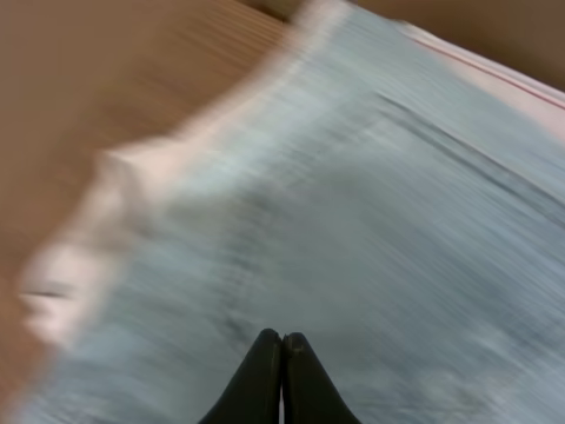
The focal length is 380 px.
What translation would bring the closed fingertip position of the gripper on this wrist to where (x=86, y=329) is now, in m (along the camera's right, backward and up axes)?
(-0.119, -0.136, -0.037)

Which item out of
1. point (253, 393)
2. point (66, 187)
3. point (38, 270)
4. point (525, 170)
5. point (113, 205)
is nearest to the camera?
point (253, 393)

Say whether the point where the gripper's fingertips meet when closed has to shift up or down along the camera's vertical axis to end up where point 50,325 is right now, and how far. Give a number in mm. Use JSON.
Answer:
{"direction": "down", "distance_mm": 41}

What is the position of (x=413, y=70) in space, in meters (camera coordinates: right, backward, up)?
(0.080, -0.232, 0.086)

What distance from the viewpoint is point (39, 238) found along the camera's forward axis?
0.916ft

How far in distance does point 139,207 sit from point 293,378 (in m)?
0.202

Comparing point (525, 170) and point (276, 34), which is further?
point (276, 34)

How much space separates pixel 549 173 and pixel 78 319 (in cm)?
28.3

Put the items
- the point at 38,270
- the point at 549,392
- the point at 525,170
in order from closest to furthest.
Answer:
the point at 549,392 → the point at 525,170 → the point at 38,270

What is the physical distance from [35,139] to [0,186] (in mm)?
45

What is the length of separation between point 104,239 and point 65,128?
0.127 m

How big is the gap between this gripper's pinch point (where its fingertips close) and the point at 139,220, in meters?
0.172

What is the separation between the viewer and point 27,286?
0.268m

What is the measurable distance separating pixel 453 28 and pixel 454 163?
0.310 feet

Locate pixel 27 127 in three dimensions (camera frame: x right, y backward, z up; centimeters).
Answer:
(-19.6, -29.2, 6.5)

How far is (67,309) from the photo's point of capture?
236 mm

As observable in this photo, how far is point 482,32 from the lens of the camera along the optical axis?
0.760 feet

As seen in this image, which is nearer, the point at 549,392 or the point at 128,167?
the point at 549,392

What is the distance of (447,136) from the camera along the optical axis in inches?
8.54

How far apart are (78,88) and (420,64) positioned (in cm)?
26.0

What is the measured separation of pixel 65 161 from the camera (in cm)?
30.2

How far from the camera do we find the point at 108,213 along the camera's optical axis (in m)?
0.244

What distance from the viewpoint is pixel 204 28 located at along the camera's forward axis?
32.8cm

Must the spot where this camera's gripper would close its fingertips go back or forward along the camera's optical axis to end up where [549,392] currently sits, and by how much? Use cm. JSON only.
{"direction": "forward", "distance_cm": 8.0}

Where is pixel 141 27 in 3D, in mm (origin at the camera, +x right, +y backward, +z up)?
(-119, -322, 156)

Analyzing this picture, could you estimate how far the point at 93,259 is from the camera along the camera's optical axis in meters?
0.238

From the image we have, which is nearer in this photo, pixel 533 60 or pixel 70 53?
pixel 533 60
